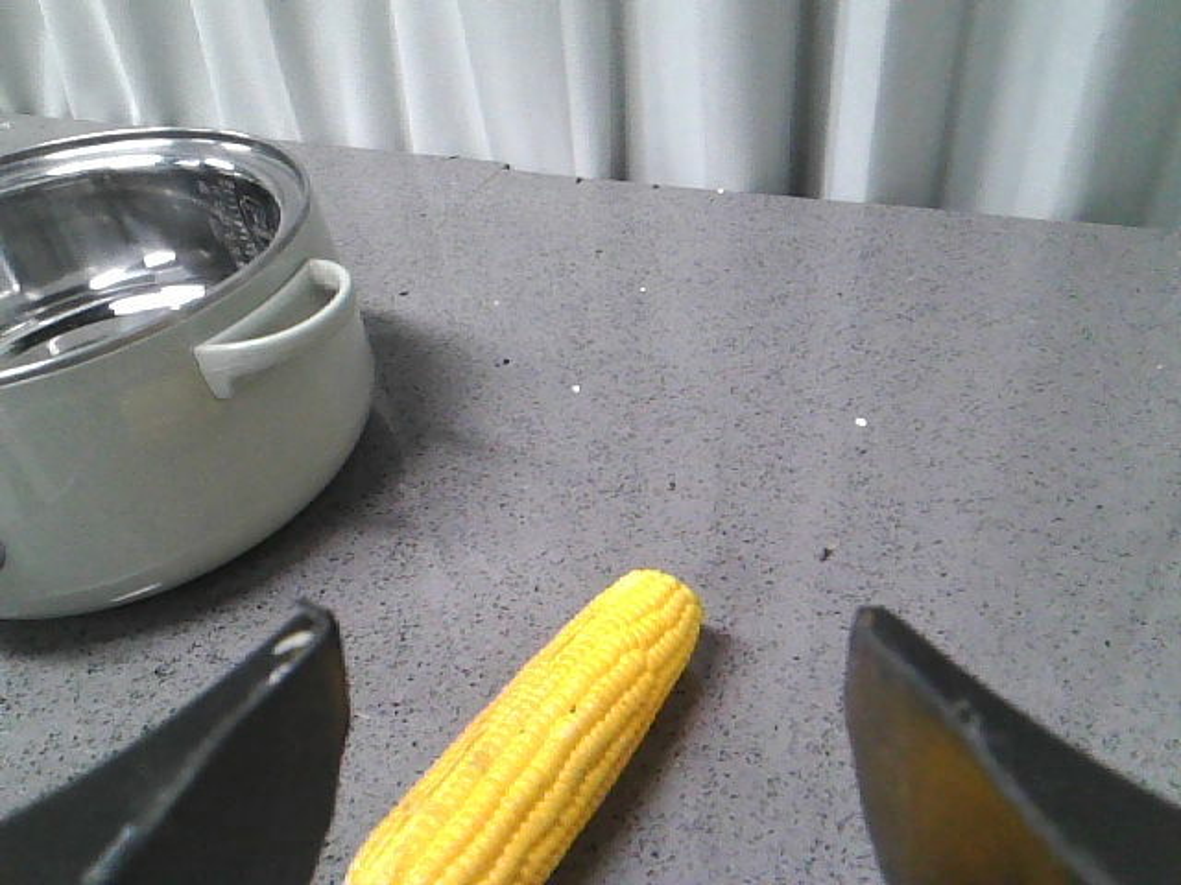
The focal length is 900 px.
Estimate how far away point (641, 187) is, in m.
0.685
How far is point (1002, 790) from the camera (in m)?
0.077
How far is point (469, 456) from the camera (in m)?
0.463
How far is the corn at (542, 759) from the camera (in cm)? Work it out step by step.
True size ≈ 4.6 cm
Endpoints: (486, 708), (594, 806)
Apparent size = √((594 − 486)² + (806 − 708)²) = 146 px
Distance = focal length × true size ÷ apparent size = 900 × 4.6 ÷ 146 = 28.4 cm
